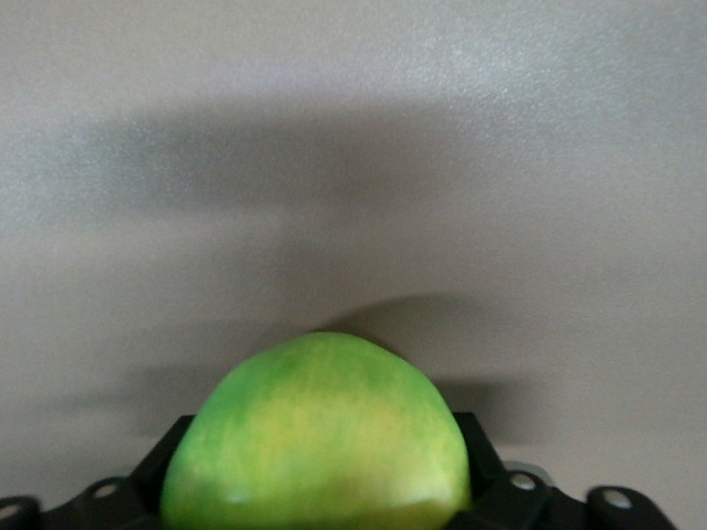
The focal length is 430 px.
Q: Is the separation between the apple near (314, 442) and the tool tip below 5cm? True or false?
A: false
